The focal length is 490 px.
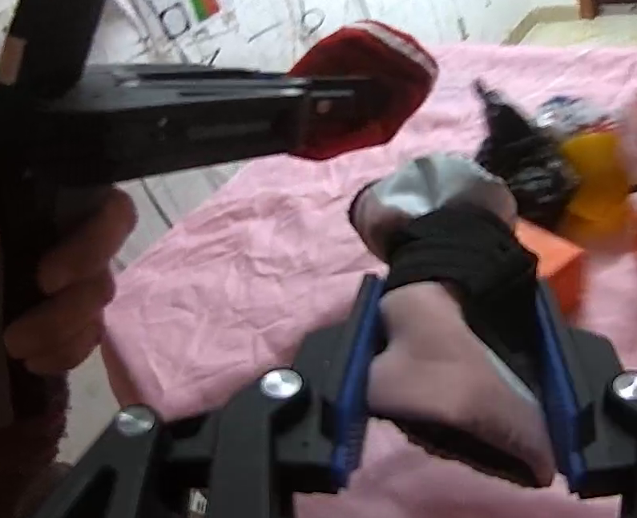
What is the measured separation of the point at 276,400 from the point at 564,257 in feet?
0.44

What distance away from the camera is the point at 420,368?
0.311 ft

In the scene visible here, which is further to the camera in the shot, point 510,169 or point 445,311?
point 510,169

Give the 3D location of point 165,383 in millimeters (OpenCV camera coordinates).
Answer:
(-86, 69, 256)

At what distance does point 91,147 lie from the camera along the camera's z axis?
118 millimetres

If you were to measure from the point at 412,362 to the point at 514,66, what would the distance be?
33.9cm

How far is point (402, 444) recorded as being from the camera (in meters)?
0.17

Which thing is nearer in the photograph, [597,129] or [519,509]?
[519,509]

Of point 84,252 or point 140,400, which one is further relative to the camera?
point 140,400

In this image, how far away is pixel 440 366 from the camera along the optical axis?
0.09 meters

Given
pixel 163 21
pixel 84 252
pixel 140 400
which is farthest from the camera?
pixel 163 21

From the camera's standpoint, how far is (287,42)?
1263 millimetres

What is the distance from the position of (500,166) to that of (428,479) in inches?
5.52

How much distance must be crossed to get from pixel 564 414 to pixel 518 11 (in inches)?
105.37

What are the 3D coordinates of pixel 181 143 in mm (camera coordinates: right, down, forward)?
(-38, -29, 129)

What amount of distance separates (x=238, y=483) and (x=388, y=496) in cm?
11.3

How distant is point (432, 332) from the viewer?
98 mm

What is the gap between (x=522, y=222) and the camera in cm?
20.1

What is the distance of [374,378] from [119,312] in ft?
0.92

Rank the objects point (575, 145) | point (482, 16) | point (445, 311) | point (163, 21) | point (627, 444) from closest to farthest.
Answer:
point (627, 444), point (445, 311), point (575, 145), point (163, 21), point (482, 16)

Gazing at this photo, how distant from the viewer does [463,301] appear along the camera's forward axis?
0.10 meters

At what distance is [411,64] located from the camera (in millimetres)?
202

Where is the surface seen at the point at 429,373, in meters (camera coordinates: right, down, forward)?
(0.021, 0.023, 0.093)
